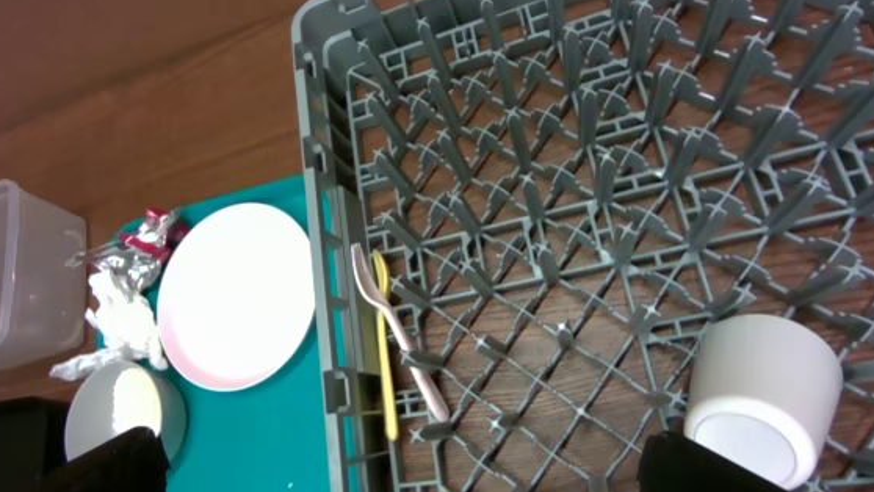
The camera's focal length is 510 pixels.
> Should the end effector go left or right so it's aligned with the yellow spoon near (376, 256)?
To bring the tool in line with the yellow spoon near (376, 256), nudge it left.
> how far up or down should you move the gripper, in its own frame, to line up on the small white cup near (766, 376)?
For the arm to point straight at the small white cup near (766, 376), its up/down shift in the gripper frame is 8.9cm down.
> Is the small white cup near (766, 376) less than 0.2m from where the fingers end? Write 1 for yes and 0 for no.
0
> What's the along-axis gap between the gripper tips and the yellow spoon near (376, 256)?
Looking down the gripper's axis, the fingertips are behind the yellow spoon near (376, 256) by 33.6cm.
